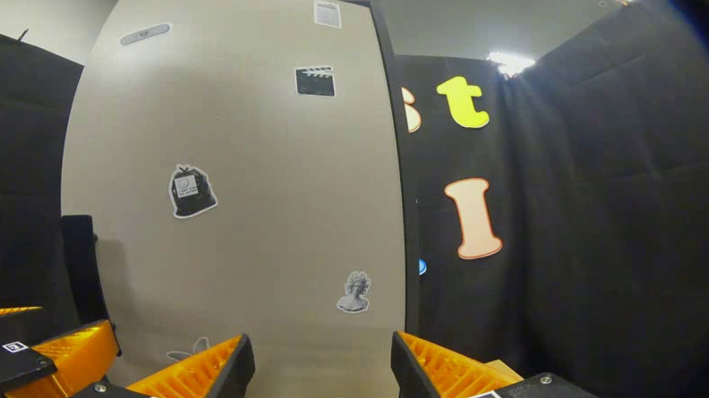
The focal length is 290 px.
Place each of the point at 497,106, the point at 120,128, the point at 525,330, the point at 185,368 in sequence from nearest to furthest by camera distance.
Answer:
the point at 185,368, the point at 120,128, the point at 525,330, the point at 497,106

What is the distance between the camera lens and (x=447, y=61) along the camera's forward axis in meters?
1.066

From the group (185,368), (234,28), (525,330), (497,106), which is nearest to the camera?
(185,368)

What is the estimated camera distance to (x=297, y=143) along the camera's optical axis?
0.802 feet

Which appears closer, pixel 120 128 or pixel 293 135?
pixel 120 128

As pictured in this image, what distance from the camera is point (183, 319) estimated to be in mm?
173

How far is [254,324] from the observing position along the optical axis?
0.204m

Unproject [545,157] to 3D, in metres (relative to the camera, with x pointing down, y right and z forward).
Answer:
(-0.167, 0.671, 0.828)

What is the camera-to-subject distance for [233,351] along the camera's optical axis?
0.110m

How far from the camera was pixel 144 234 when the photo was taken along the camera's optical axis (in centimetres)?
16.7

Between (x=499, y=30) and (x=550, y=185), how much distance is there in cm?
94.3

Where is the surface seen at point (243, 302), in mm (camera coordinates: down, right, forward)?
(94, -87, 202)

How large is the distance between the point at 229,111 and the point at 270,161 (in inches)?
2.42

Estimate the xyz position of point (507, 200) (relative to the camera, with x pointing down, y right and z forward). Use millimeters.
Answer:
(2, 537, 902)

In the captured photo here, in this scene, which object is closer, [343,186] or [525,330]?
[343,186]

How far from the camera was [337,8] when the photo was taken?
11.62 inches

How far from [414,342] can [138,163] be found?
0.753ft

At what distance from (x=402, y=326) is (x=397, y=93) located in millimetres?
299

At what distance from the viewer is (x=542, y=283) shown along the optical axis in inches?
30.13

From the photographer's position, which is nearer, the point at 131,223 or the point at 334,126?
the point at 131,223

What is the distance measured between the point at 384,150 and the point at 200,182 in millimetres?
184

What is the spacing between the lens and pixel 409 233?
298mm

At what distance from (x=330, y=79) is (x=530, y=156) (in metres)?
0.909
